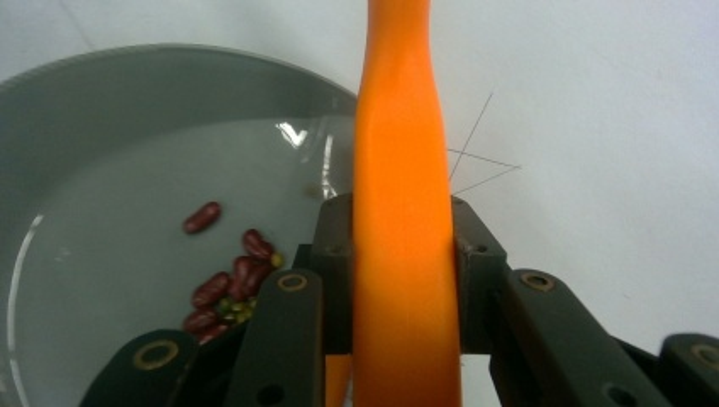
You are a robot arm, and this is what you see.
Q1. How far from the camera would you say the spot at column 514, row 60 is?
A1. The spot at column 514, row 60 sits about 6.9 inches away.

Q2. From this vantage point, how far off is the spot at column 48, row 95?
A2. I'd estimate 5.0 inches.

Q3. What's the z-distance of the spot at column 380, row 126 from the camera?
A3. Looks like 3.6 inches.

Q4. which one closer to camera, the spot at column 648, row 150 or the spot at column 397, row 263?
A4. The spot at column 397, row 263 is the nearer one.

Q5. How far from the camera would you say the spot at column 263, row 82 is?
A5. Depth: 6.0 inches.

